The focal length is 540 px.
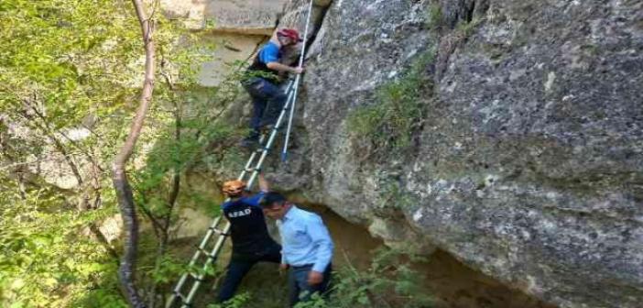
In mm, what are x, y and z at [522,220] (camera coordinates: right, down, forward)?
(1245, 411, 3320)

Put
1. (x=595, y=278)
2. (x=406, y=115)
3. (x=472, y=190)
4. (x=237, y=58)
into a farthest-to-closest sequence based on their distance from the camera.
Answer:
(x=237, y=58) > (x=406, y=115) > (x=472, y=190) > (x=595, y=278)

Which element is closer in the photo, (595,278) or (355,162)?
(595,278)

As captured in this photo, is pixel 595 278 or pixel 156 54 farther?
pixel 156 54

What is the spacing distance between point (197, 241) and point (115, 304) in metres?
1.58

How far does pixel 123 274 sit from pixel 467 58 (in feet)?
10.5

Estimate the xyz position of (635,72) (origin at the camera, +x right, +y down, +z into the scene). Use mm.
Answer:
(1700, -439, 2904)

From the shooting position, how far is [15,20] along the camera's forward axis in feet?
18.5

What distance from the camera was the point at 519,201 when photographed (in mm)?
3369

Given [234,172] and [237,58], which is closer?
[234,172]

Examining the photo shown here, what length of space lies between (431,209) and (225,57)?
5.88 meters

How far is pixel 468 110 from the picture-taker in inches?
150

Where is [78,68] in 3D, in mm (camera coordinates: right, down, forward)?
(-2775, -977, 6117)

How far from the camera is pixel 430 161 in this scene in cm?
407

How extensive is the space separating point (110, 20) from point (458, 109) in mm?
4214

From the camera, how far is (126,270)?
4.35 meters

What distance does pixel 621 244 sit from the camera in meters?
2.89

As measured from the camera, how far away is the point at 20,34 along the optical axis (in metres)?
5.72

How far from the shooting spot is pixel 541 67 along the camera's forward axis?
3.39 m

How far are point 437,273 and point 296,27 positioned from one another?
13.0 feet

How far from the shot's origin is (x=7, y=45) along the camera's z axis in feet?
18.5

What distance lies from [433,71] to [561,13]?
1.27 meters

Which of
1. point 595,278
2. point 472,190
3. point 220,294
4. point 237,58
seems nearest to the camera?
point 595,278
